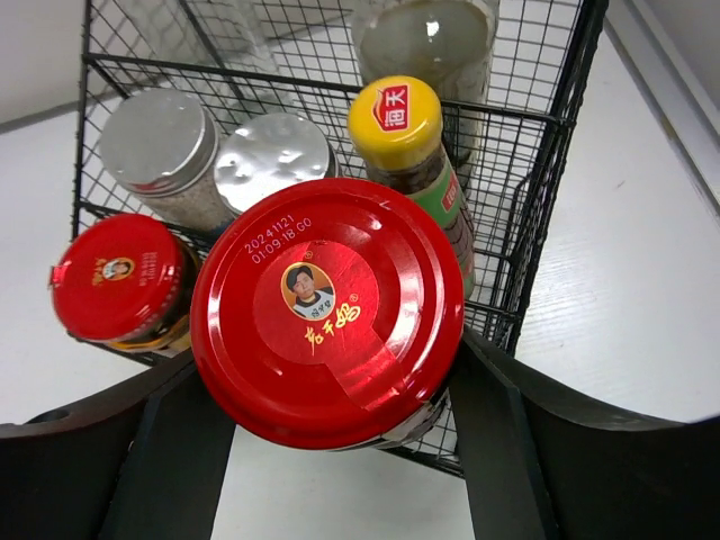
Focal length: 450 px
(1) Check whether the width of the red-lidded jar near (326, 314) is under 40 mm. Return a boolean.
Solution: False
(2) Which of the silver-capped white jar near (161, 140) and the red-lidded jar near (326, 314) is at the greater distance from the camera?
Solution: The silver-capped white jar.
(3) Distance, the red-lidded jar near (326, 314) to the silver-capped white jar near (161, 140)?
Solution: 165 mm.
